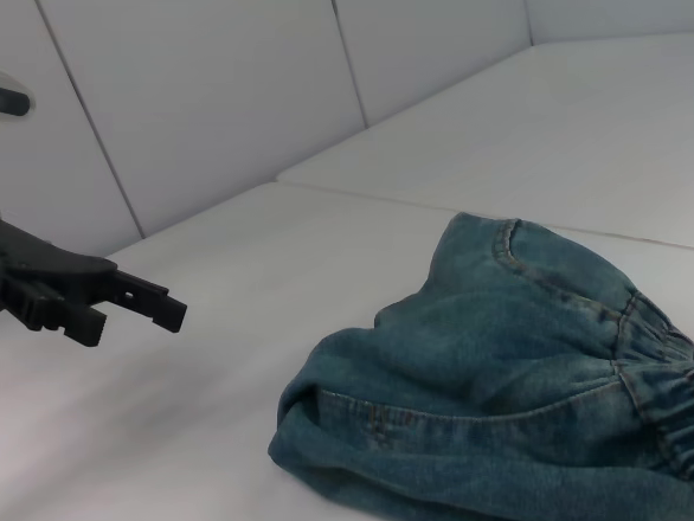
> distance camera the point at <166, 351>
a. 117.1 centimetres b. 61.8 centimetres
b
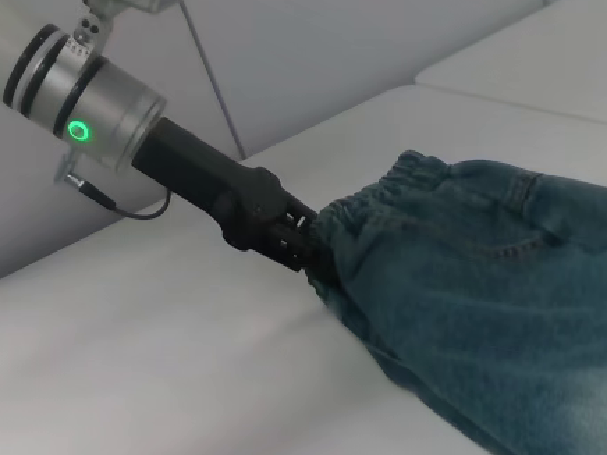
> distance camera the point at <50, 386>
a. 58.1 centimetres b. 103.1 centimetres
a
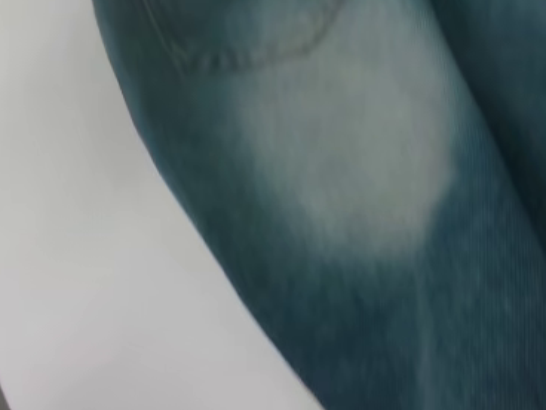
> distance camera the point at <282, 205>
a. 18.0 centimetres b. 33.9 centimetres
b
